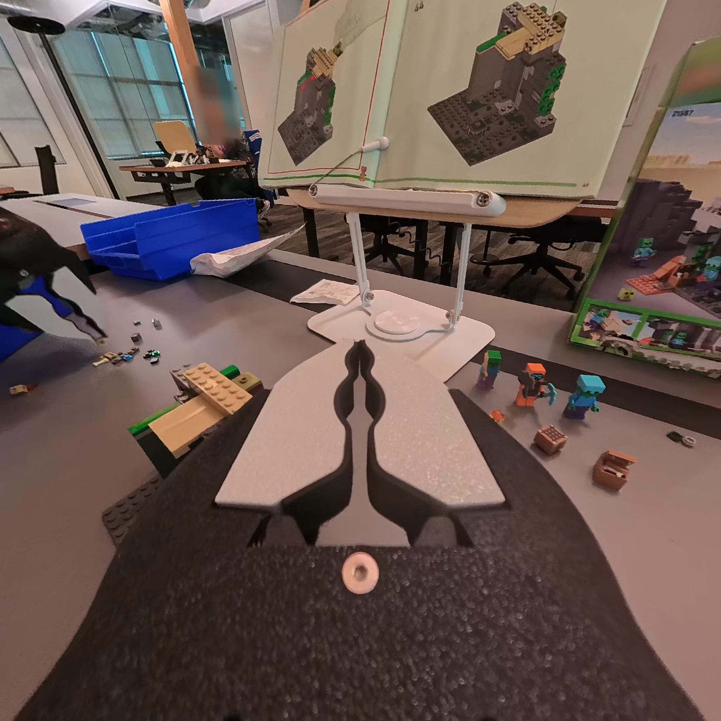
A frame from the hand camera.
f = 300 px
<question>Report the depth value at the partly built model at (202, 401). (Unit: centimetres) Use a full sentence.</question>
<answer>The range from the camera to the partly built model at (202, 401) is 19 cm.</answer>
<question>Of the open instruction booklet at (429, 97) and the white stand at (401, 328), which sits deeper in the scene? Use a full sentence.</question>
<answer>Looking at the open instruction booklet at (429, 97) and the white stand at (401, 328), the one further back is the white stand.</answer>
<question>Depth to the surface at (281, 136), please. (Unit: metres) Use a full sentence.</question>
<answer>In camera coordinates, the surface at (281, 136) has a depth of 0.38 m.</answer>
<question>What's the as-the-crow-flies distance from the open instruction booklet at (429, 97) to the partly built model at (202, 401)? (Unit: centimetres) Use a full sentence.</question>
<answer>As the crow flies, the open instruction booklet at (429, 97) to the partly built model at (202, 401) is 32 cm.</answer>
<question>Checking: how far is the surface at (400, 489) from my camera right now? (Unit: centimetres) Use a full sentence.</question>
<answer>From the lens, the surface at (400, 489) is about 7 cm away.</answer>
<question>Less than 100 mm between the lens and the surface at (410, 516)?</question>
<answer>Yep.</answer>
